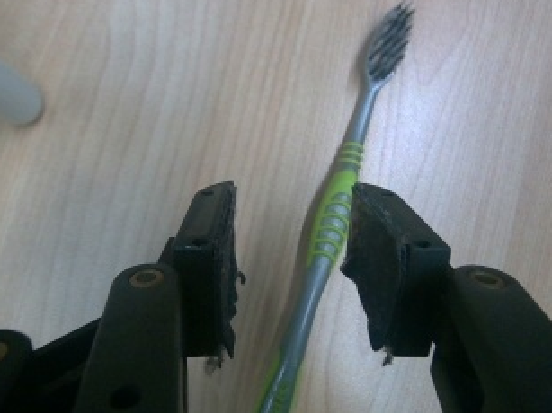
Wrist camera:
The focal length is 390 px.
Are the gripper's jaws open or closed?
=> Open
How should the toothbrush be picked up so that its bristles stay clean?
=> Grip it gently by the green and grey handle and keep the jaws away from the bristles.
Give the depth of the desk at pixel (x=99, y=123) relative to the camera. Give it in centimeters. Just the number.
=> 15.1
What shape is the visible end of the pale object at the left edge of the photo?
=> Its visible end is smooth and rounded.
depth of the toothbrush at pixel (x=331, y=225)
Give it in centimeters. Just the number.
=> 14.0
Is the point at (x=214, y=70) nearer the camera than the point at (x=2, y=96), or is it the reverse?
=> point at (x=2, y=96)
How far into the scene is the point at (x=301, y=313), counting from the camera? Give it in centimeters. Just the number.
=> 14.1
